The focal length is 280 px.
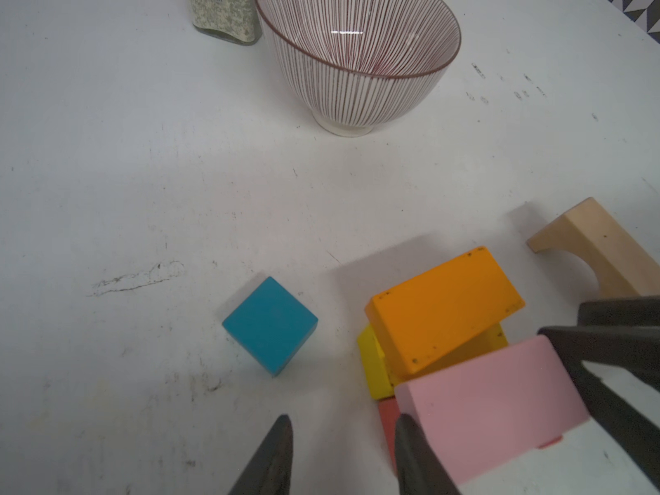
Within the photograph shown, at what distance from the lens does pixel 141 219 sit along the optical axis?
0.497ft

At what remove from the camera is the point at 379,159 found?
0.197m

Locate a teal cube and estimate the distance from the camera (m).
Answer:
(270, 326), 0.118 m

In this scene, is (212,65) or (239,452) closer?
(239,452)

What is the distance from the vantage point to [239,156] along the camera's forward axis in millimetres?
181

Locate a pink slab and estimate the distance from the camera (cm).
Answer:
[491,402], 8.6 cm

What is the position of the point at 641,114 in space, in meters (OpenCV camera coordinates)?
(0.316, -0.128, 0.280)

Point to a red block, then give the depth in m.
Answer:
[388, 422], 0.111 m

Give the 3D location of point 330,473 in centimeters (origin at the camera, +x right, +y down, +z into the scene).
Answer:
(0.0, 8.7, 10.7)

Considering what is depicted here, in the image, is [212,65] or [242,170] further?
[212,65]

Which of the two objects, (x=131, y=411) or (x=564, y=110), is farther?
(x=564, y=110)

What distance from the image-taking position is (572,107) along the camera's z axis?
26.6 cm

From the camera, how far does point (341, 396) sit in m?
0.121

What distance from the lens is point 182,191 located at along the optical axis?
163mm

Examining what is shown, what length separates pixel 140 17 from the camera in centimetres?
23.6

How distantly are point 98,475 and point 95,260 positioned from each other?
0.086m

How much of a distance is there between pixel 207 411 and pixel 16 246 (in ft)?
0.387

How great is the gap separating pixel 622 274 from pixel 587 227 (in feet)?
0.095

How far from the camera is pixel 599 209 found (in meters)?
0.162
